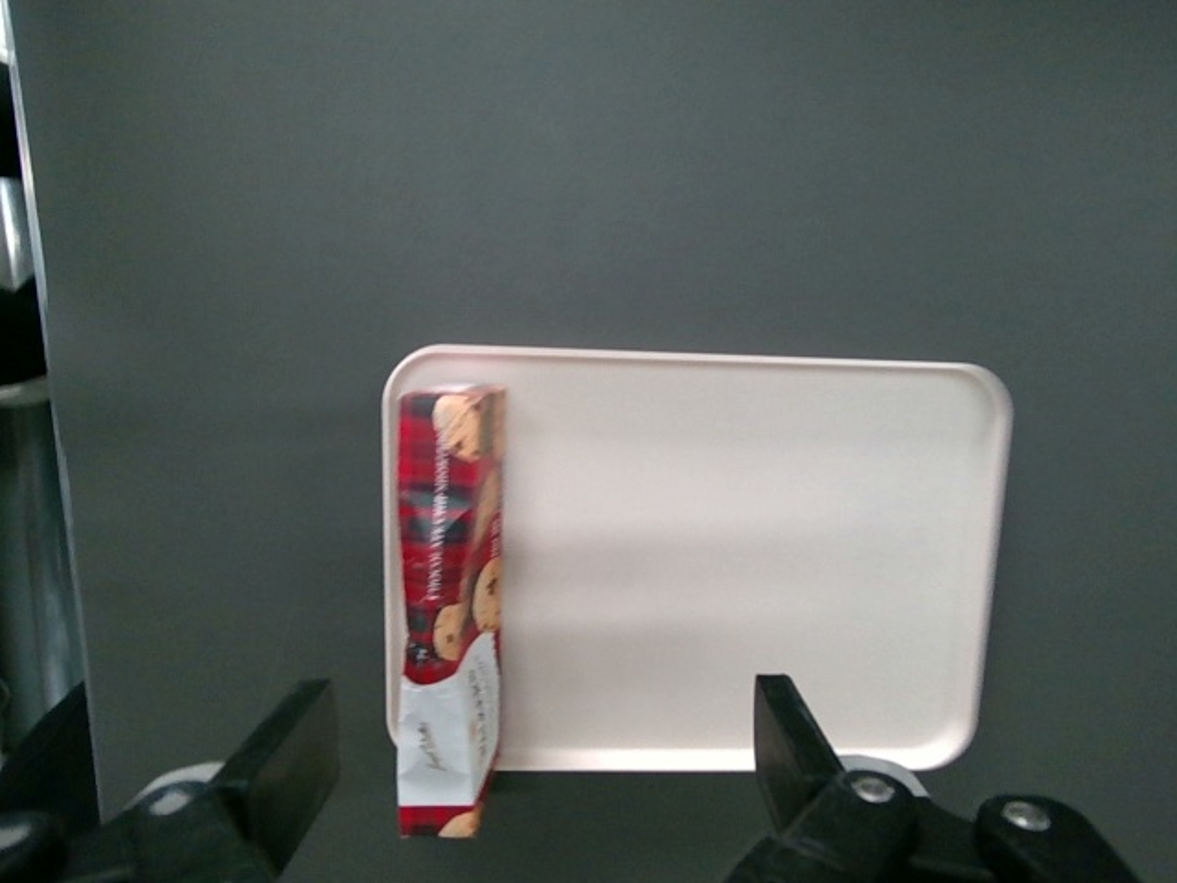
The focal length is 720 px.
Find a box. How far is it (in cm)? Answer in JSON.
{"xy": [451, 591], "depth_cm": 34.1}
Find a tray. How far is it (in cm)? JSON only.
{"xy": [738, 552], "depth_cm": 43.2}
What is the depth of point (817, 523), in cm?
43.1
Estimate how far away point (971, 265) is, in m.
0.415
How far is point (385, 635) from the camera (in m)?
0.432
